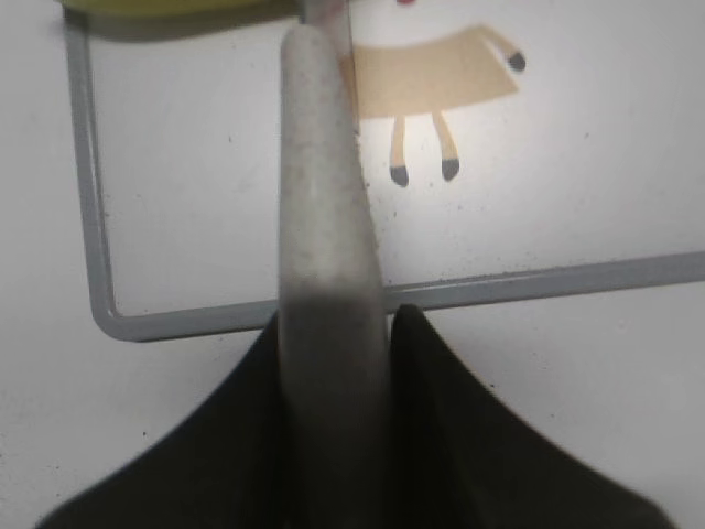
What's the distance from my viewpoint to the spot at (1, 416) (cm)?
It's 19.3 centimeters away.
Distance of the spot at (15, 341) relative to the spot at (228, 371) (cm)?
Estimated: 7.8 centimeters.
Quick one: depth of the spot at (445, 501) (cm)?
Around 7.0 centimeters.
How far from the camera would you say the spot at (626, 165) is (cm)?
That's 16.1 centimeters.
How far apart are the spot at (595, 312) and the spot at (637, 107) in real space, point to point (cm)?
Roughly 6.2 centimeters.
Is the spot at (637, 107) more distant from the camera than 25 centimeters?
No.
Check if the spot at (595, 312) is closer to camera than the spot at (15, 341).
Yes.
More than 7 centimeters between the camera and the spot at (228, 371)?
Yes.
